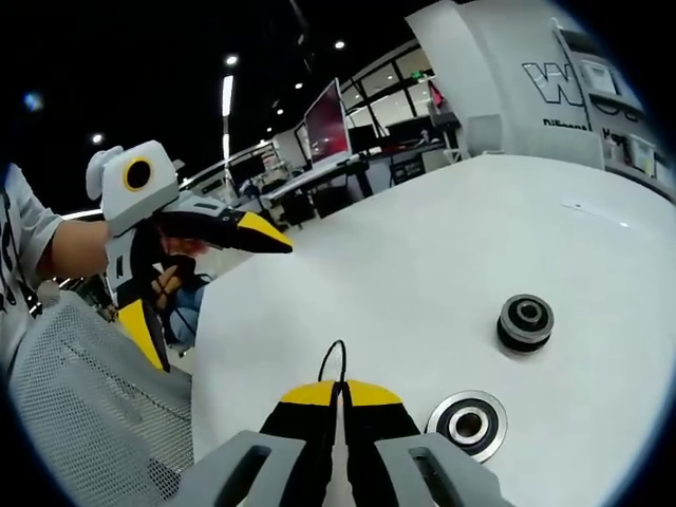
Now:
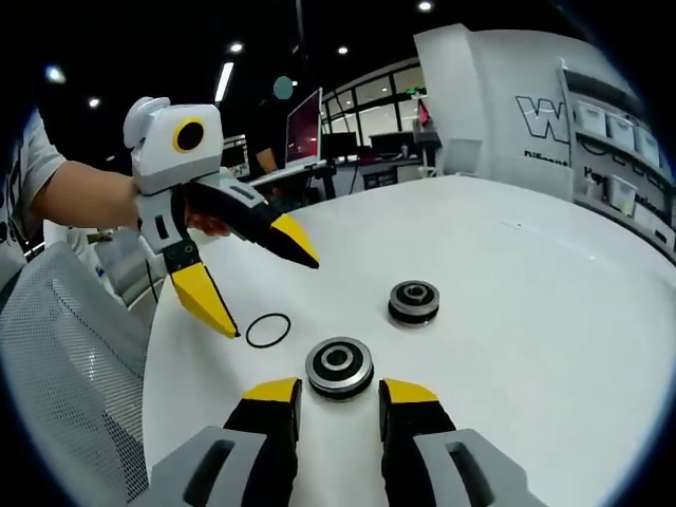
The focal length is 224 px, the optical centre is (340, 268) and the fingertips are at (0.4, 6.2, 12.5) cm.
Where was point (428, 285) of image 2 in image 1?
[539, 301]
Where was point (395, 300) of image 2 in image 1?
[507, 322]
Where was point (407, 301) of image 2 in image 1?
[521, 325]
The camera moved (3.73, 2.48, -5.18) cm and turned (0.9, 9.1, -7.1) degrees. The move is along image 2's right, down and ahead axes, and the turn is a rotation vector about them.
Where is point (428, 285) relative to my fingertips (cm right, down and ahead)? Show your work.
In image 1: (539, 301)
Lens distortion: too large to triangulate
Depth by eye ≈ 18.2 cm
Right of the camera ≈ 7.6 cm
Down from the camera ≈ 1.5 cm
Offset = (right, down, depth) - fingertips = (7.6, 1.5, 18.2) - (0.4, 6.2, 12.5) = (7.2, -4.7, 5.7) cm
Is that point where the fingertips would close? no
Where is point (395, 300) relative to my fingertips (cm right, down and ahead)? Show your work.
In image 1: (507, 322)
Lens distortion: too large to triangulate
Depth by eye ≈ 17.3 cm
Right of the camera ≈ 4.4 cm
Down from the camera ≈ 2.5 cm
Offset = (right, down, depth) - fingertips = (4.4, 2.5, 17.3) - (0.4, 6.2, 12.5) = (4.0, -3.7, 4.8) cm
Is that point where the fingertips would close? no
